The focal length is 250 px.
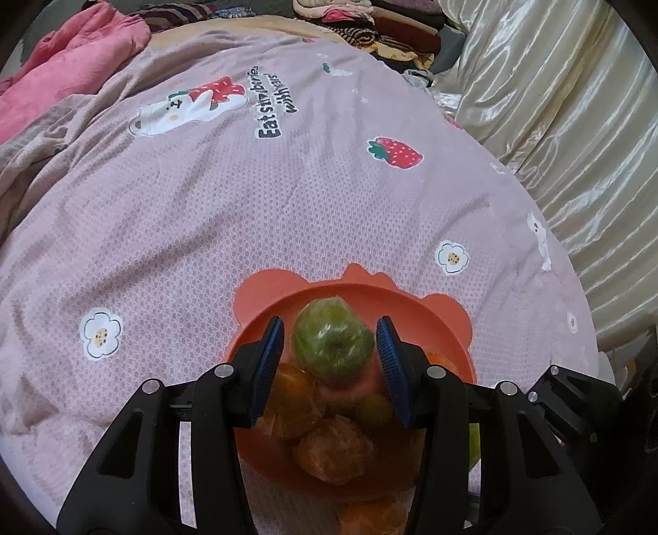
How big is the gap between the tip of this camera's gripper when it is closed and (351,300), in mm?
30

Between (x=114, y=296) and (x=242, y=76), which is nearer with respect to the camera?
(x=114, y=296)

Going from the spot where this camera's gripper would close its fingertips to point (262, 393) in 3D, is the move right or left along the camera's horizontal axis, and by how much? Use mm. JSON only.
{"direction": "left", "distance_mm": 23}

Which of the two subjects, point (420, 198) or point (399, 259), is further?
point (420, 198)

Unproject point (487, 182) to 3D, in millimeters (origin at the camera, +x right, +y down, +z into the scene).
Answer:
(223, -114, 294)

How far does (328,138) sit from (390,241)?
0.137 m

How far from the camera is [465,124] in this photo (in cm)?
99.8

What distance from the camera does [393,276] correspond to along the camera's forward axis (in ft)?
0.588

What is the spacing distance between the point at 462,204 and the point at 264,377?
0.811 feet

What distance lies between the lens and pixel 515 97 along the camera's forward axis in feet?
2.703

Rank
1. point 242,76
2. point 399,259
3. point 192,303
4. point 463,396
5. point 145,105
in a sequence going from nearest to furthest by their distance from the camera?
1. point 463,396
2. point 192,303
3. point 399,259
4. point 145,105
5. point 242,76

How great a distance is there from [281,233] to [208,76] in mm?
339

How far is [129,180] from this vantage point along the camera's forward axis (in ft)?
0.509

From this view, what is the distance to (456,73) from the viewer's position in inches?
41.79

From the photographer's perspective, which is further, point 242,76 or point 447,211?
point 242,76

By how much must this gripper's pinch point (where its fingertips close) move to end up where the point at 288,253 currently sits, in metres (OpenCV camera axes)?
(-0.027, -0.041, 0.038)

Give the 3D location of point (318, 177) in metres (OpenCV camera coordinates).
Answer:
(-0.009, -0.074, 0.211)

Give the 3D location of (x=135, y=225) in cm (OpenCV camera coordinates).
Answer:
(-13.4, -2.6, 13.6)

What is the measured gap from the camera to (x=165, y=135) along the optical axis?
195 millimetres

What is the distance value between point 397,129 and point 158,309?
1.107 ft

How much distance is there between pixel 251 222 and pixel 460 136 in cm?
40.6

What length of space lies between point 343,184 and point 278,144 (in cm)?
7.6

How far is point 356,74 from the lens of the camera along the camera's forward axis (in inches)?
16.31

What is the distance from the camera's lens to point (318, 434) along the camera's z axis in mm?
103

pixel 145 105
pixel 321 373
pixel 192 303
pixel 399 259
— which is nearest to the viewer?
pixel 321 373

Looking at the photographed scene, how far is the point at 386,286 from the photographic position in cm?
15.9

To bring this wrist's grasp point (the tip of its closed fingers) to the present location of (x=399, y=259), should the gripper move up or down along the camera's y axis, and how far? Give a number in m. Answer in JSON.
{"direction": "up", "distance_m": 0.038}
